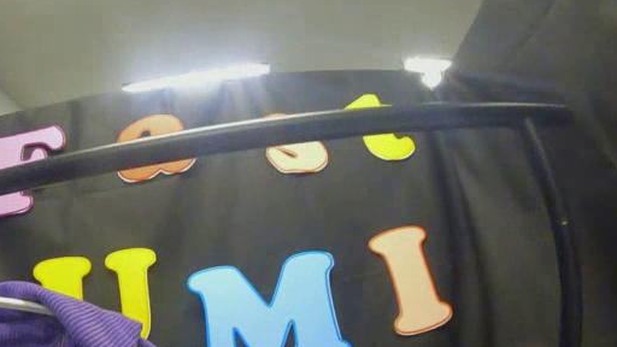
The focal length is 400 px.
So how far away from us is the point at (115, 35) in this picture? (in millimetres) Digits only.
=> 2227
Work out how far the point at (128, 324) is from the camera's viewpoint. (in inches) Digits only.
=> 8.9
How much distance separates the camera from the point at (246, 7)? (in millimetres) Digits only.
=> 2389
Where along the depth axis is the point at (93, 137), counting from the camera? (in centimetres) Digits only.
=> 100.4
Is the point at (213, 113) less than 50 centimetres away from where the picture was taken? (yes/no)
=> no
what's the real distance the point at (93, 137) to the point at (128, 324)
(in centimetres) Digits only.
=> 95.6
